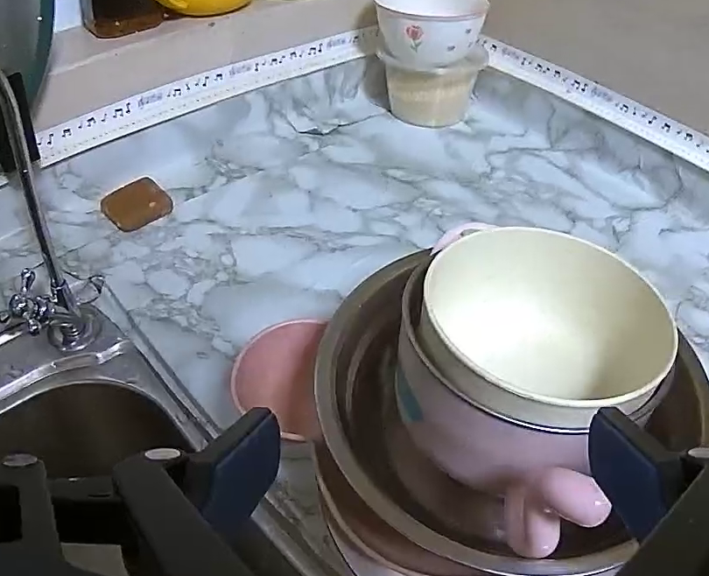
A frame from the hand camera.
Prompt: If I'm looking through this camera, how far away is the marble counter located at (x=304, y=187)? [cm] Tell me briefly. Don't guess: give None if it isn't shown.
Response: That's 56.0 centimeters.

